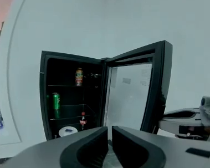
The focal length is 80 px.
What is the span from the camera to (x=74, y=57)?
413 millimetres

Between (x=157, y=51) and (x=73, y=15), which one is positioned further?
(x=73, y=15)

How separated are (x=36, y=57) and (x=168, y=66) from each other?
83.2 cm

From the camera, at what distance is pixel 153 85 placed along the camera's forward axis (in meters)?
0.16

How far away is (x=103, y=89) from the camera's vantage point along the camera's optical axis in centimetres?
51.9

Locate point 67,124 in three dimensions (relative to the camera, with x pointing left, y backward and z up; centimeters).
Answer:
(33.1, -66.0, -35.4)

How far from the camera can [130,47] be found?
76.8 cm

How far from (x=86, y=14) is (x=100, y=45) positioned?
0.40 meters

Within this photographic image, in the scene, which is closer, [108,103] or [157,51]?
[157,51]

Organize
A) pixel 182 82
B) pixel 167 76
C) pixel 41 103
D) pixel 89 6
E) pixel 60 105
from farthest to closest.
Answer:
pixel 89 6
pixel 60 105
pixel 182 82
pixel 41 103
pixel 167 76

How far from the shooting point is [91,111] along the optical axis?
646 millimetres

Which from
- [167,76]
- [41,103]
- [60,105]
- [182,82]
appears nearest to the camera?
[167,76]

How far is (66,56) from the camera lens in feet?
1.28

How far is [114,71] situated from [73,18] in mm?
754

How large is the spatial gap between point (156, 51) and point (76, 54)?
2.590 feet

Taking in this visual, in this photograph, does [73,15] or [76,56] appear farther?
[73,15]

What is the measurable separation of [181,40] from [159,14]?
31.6cm

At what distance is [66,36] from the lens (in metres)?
0.70

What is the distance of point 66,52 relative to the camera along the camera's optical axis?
729mm

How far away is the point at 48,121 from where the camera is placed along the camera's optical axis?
1.292ft

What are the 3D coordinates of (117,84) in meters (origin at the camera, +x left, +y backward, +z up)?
(-0.067, -0.432, 0.000)

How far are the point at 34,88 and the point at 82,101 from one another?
0.44m

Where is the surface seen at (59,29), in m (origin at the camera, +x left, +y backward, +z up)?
(0.425, -0.645, 0.503)
